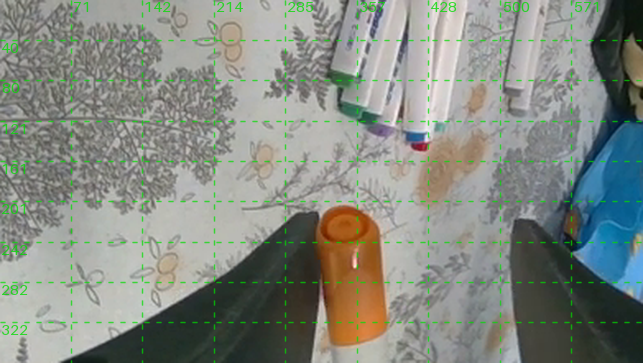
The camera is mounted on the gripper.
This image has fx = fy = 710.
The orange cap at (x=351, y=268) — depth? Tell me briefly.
About 14.0 cm from the camera.
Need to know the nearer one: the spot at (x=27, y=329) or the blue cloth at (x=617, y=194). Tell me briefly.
The spot at (x=27, y=329), I think.
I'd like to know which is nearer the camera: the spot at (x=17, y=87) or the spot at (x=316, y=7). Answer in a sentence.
That would be the spot at (x=17, y=87).
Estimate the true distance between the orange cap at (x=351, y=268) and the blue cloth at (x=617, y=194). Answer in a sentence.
The distance is about 55.7 cm.
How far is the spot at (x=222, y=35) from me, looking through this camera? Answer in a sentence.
I'd estimate 28.3 cm.
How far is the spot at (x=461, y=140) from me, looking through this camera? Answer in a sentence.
I'd estimate 45.0 cm.
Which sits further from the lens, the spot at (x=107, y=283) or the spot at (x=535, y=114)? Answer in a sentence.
The farther one is the spot at (x=535, y=114).
